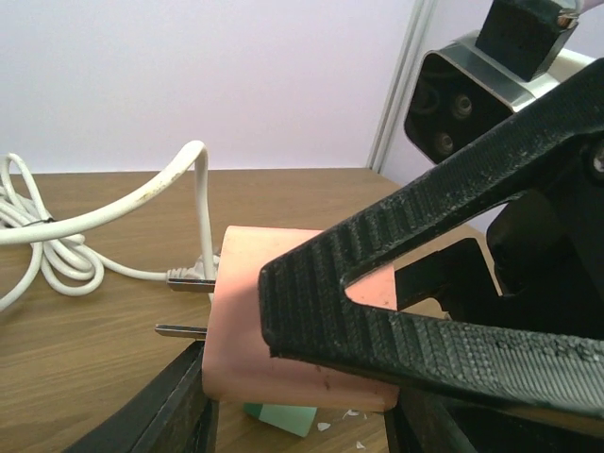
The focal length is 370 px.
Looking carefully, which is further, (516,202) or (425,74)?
(425,74)

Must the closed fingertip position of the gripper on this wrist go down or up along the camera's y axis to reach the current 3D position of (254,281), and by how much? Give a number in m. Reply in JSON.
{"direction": "up", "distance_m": 0.023}

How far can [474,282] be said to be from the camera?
4.71 inches

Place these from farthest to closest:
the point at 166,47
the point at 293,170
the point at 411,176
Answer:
the point at 411,176
the point at 293,170
the point at 166,47

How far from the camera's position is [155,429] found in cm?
5.6

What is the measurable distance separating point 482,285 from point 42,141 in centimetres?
54.2

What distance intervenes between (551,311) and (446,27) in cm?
71.7

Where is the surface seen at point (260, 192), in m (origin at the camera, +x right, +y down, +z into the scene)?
(-0.061, -0.057, 0.562)

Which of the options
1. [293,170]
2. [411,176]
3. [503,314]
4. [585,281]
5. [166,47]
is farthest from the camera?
[411,176]

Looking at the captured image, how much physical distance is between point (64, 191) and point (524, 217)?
487mm

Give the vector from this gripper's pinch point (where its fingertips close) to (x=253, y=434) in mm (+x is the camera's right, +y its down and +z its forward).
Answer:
(-30, 92, 133)

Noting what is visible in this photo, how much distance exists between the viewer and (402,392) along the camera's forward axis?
6.5 centimetres

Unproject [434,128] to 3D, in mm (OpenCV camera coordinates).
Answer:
(50, -38, 138)

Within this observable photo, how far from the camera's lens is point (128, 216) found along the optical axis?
1.386 feet

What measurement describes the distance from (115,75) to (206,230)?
14.22 inches

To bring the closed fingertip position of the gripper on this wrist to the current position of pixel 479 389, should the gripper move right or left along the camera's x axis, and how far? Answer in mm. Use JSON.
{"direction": "right", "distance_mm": 25}

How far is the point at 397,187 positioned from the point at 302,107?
0.240 meters

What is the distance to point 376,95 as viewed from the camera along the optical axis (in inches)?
29.62

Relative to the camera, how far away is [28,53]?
16.52 inches

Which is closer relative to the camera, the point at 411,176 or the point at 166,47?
the point at 166,47

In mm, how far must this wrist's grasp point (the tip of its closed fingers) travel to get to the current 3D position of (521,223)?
75

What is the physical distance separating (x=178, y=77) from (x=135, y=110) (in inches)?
3.02

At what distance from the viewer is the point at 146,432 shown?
56mm

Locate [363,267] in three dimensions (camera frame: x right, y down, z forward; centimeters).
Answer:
(1.1, 0.7, 6.5)

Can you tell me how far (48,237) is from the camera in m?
0.157

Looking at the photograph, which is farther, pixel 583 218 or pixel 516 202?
pixel 516 202

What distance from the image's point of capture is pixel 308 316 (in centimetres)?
6.3
